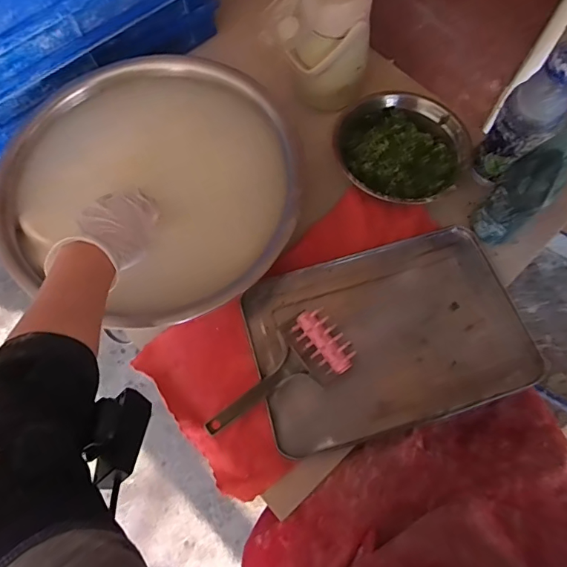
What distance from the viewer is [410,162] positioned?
0.625 m

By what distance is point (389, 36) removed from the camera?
53.38 inches

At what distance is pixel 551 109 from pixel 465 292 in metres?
0.238

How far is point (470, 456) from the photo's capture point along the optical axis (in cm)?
56.7

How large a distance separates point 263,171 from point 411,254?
23.7cm

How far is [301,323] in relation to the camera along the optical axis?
0.542 metres

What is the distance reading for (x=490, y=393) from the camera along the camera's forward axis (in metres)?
0.528

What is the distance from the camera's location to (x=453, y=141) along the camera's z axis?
633 millimetres

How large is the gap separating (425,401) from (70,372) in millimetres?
404

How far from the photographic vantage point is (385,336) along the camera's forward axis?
0.566 meters

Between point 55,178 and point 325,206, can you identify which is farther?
point 325,206

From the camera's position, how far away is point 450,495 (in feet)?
1.702

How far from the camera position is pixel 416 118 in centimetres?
66.0

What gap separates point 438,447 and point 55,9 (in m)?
0.754

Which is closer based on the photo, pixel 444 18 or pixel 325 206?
pixel 325 206

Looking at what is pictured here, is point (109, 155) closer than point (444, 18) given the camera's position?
Yes

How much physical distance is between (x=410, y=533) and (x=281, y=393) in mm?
205

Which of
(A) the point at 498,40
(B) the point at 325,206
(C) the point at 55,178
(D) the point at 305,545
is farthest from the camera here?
(A) the point at 498,40

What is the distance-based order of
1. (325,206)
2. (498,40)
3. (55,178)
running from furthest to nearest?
1. (498,40)
2. (325,206)
3. (55,178)

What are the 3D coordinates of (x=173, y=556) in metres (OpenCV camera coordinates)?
(-0.297, 0.736, 1.167)

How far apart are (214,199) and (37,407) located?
0.373 m

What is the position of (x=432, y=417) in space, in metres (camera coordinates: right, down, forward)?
(0.180, 0.162, 0.524)

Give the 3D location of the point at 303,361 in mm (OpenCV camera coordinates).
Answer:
(25, 96, 532)
